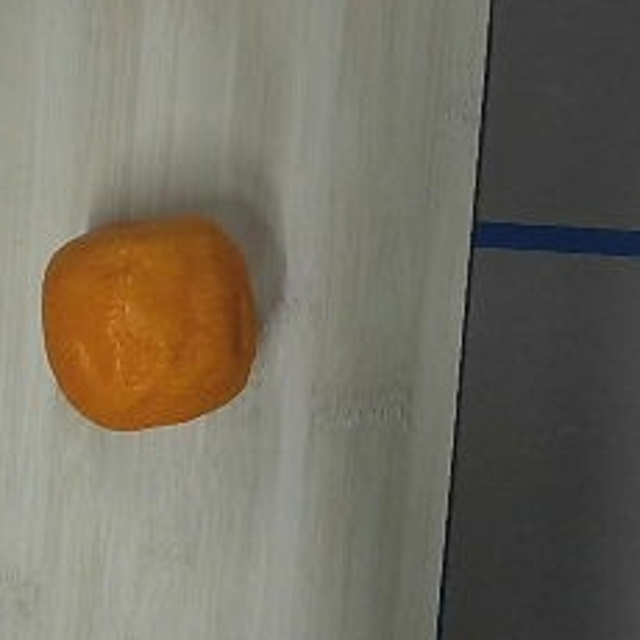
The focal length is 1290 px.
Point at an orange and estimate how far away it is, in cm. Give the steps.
Location: (151, 321)
Edges: (47, 336), (254, 311)
Size in pixels = sqrt((254 - 47)**2 + (336 - 311)**2) = 209 px
True size ~ 6.9 cm
Distance = focal length * true size / size in pixels = 1290 * 6.9 / 209 = 42.6 cm
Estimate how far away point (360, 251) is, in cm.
48.4
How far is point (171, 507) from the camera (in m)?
0.489
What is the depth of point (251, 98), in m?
0.479
